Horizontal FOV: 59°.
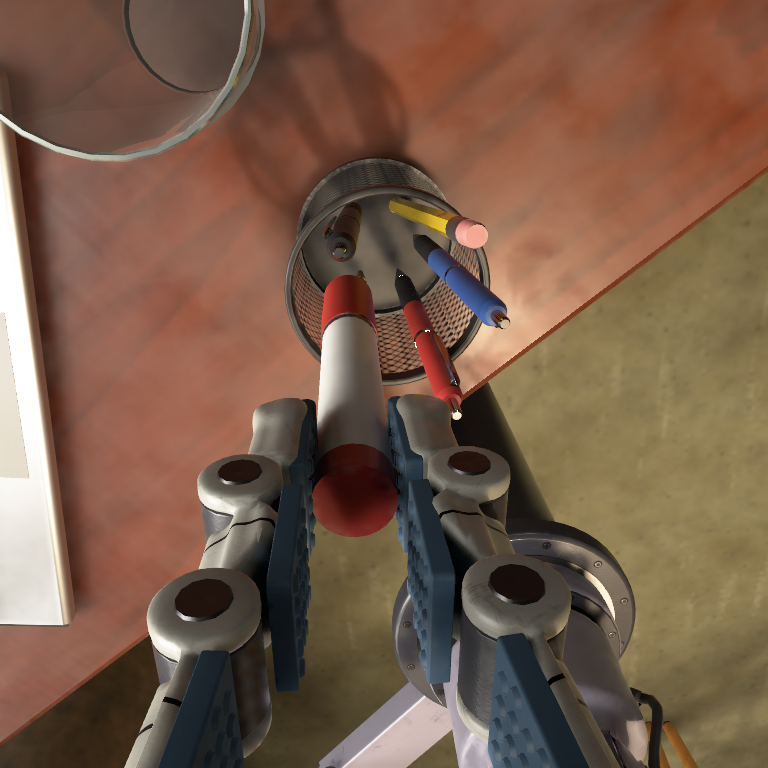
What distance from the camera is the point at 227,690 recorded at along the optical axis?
8.3cm

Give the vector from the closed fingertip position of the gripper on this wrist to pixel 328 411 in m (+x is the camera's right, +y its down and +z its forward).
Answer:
(-0.007, -0.014, 0.016)

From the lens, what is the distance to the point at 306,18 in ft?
1.024

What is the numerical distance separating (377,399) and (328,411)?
14 mm

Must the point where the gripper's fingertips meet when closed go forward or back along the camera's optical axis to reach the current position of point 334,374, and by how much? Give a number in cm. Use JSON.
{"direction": "forward", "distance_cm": 3.3}

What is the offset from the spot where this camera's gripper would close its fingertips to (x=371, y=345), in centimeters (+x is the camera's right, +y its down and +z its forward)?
(0.2, -3.1, 5.5)

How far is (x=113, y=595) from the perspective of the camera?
446mm

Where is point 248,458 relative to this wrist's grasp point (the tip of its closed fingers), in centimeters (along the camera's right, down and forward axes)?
(-1.9, -0.7, -1.4)

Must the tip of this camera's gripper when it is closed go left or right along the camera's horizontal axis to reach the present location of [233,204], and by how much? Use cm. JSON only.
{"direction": "left", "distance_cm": 7.1}

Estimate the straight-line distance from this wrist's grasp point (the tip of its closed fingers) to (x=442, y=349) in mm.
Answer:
137

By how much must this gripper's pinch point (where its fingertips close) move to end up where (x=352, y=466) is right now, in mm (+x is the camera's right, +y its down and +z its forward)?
(0, -5, -9)

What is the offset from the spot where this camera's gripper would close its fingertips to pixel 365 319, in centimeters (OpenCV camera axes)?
(0.0, -4.0, 7.1)

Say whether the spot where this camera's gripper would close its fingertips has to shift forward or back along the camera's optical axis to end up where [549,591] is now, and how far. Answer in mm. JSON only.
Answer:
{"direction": "back", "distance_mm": 46}

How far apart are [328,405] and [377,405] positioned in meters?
0.011

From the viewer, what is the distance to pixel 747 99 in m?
0.339

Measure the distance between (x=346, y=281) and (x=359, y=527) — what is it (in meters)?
0.123

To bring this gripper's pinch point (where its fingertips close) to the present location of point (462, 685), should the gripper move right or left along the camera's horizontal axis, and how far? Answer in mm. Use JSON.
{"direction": "right", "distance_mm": 17}

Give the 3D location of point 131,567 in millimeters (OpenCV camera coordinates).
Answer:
(-163, 119, 437)

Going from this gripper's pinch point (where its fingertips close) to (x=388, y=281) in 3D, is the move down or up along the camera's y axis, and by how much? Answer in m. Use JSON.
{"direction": "up", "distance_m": 0.076}

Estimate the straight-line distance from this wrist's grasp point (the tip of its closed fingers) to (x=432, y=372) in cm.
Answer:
12.7
